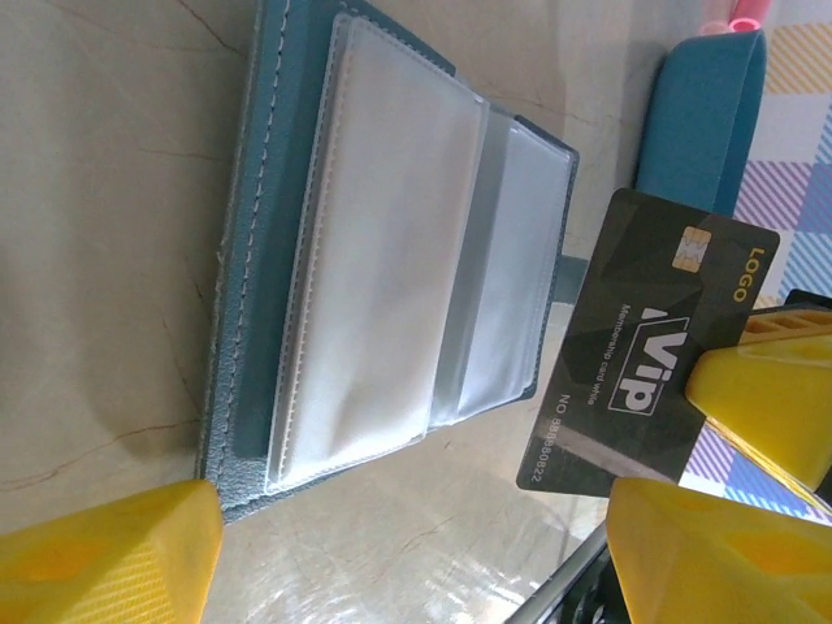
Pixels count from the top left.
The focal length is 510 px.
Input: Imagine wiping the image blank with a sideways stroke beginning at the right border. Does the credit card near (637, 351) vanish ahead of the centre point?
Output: yes
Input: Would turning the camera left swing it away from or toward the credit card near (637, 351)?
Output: away from
